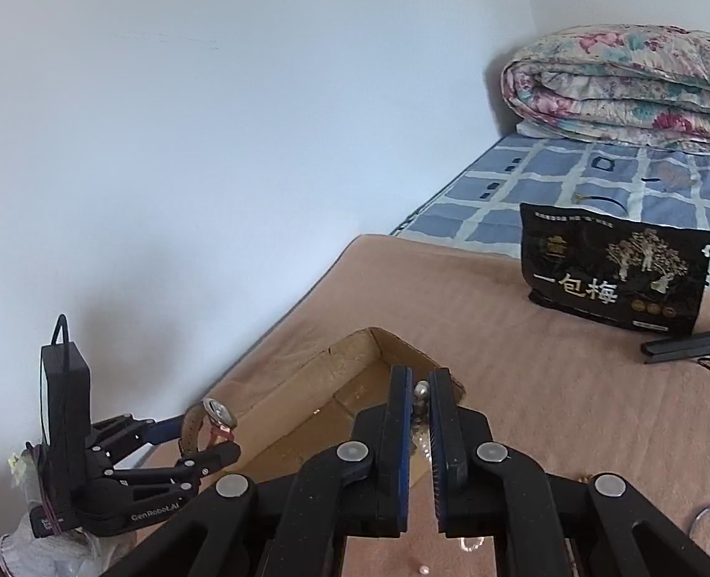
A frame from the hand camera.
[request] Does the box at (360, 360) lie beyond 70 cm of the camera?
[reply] no
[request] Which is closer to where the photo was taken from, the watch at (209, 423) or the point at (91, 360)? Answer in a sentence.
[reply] Of the watch at (209, 423) and the point at (91, 360), nearest the camera position is the watch at (209, 423).
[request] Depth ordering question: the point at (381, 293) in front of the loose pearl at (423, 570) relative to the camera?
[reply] no
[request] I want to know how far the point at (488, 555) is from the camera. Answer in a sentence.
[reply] The depth of the point at (488, 555) is 26.5 cm.
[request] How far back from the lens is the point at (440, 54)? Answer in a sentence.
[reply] The range from the camera to the point at (440, 54) is 78.1 cm.
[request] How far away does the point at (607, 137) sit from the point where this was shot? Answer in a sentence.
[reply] From the viewpoint of this photo, the point at (607, 137) is 81.6 cm away.
